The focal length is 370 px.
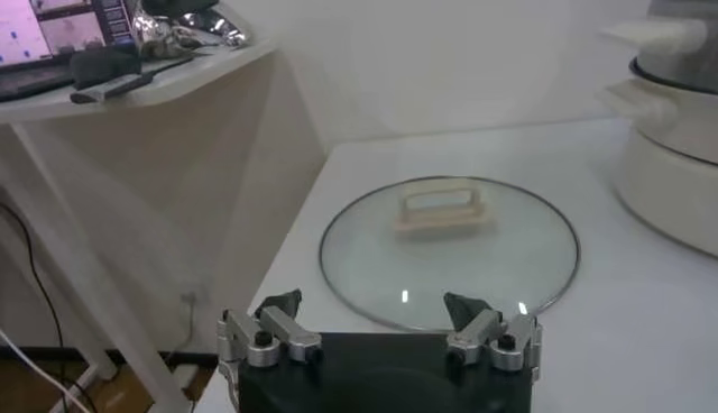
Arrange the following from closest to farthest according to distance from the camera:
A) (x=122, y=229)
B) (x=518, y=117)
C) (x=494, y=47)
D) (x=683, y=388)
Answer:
(x=683, y=388) → (x=494, y=47) → (x=518, y=117) → (x=122, y=229)

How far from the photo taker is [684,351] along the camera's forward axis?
0.266 m

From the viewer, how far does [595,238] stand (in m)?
0.379

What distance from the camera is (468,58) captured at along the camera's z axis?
61.1 cm

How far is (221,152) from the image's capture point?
0.779m

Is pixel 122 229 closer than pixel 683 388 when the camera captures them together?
No

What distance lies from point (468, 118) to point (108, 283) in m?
0.908

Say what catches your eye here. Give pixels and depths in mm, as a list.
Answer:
- cover [449, 253]: 396 mm

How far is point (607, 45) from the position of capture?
57.1 centimetres

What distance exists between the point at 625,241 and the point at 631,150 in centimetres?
10.0

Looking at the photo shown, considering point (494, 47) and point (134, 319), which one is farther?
point (134, 319)

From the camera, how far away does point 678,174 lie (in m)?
0.328

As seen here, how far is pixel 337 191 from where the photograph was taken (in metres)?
0.553

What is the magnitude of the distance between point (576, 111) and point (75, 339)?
1507 mm

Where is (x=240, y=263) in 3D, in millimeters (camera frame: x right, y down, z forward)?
(-307, 140, 945)

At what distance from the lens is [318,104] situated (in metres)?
0.692

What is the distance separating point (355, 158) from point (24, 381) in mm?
1462

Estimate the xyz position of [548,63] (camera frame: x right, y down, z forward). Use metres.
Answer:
(0.306, -0.236, 0.596)
